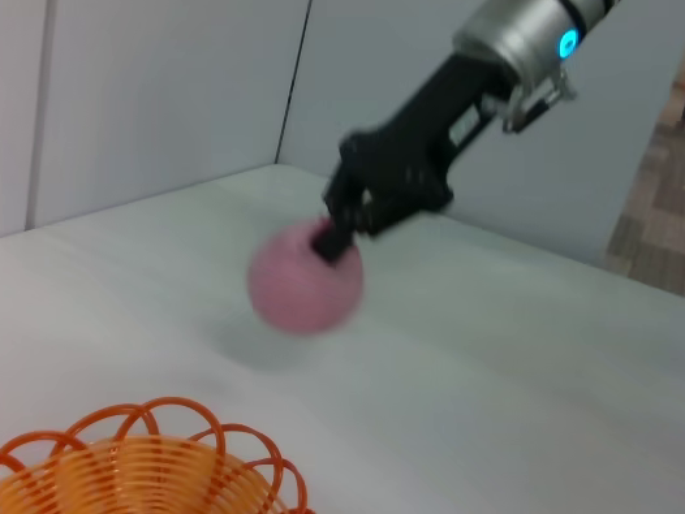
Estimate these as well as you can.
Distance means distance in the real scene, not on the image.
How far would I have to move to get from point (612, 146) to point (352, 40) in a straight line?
291 mm
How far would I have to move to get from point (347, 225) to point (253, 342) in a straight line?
137 mm
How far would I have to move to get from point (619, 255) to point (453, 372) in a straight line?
2164 mm
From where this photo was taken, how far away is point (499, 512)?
401 mm
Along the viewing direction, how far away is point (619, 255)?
2539 mm
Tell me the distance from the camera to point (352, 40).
855 mm
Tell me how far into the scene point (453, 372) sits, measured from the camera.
530 mm
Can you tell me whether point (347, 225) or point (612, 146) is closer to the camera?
point (347, 225)
